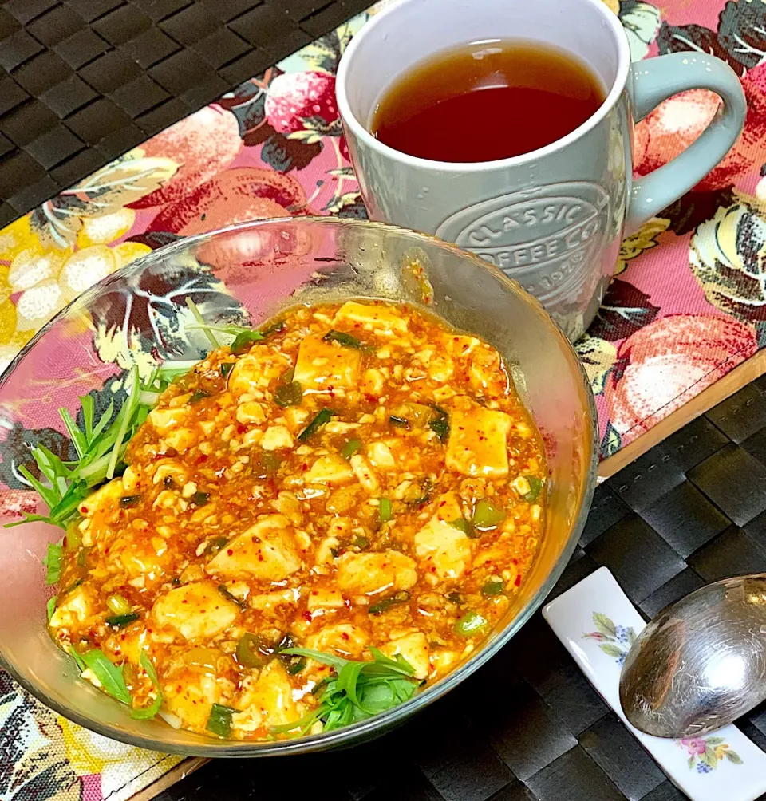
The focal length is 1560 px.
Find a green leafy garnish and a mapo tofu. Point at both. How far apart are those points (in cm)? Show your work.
Green leafy garnish: at (93, 447), depth ≈ 51.1 cm
Mapo tofu: at (306, 526), depth ≈ 47.4 cm
Offset in the image plane ≈ 7.5 cm
Depth offset = 51.1 - 47.4 = 3.7 cm
Total distance = sqrt(offset in the image plane^2 + depth offset^2) = sqrt(7.5^2 + 3.7^2) = 8.4 cm
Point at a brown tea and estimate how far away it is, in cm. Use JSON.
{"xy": [487, 103], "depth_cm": 51.5}
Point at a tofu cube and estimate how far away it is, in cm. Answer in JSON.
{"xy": [258, 552], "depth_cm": 46.0}
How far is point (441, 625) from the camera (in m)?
0.45
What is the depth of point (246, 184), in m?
0.60
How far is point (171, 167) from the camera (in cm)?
61.7
